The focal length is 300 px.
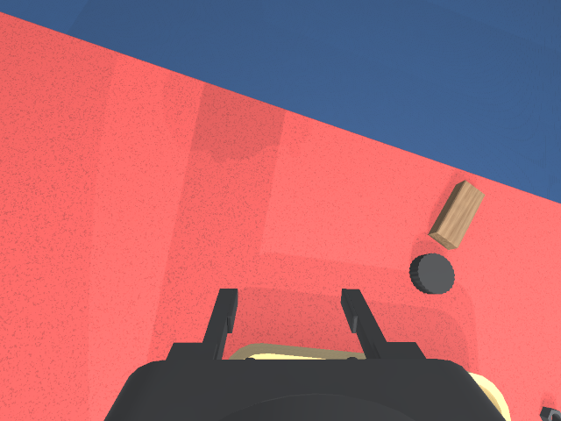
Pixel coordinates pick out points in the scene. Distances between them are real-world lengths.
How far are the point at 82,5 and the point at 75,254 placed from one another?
4.790 feet

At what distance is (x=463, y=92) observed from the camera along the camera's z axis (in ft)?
4.713

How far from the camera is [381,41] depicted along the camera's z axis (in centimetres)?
144.1

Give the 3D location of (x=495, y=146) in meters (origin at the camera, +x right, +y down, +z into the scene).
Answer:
(0.995, -0.294, 1.379)

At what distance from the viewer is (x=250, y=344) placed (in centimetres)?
26.8

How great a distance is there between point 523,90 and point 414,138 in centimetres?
71.7

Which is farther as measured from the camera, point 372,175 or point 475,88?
point 475,88

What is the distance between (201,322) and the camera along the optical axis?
0.267 metres

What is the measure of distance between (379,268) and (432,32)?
1677mm

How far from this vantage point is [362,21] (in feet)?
4.777

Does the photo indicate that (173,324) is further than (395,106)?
No

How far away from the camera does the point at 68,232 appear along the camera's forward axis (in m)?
0.270

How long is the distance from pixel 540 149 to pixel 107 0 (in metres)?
2.061

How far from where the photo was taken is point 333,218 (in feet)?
1.028

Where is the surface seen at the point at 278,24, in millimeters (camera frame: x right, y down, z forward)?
(-10, -851, 1369)

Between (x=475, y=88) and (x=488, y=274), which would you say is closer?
(x=488, y=274)

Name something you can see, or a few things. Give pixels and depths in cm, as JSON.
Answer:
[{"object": "nut", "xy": [550, 413], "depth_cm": 28.6}, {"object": "cap", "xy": [431, 274], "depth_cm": 29.8}, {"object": "block", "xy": [457, 215], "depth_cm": 31.9}]

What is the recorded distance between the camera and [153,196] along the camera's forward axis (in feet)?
0.952
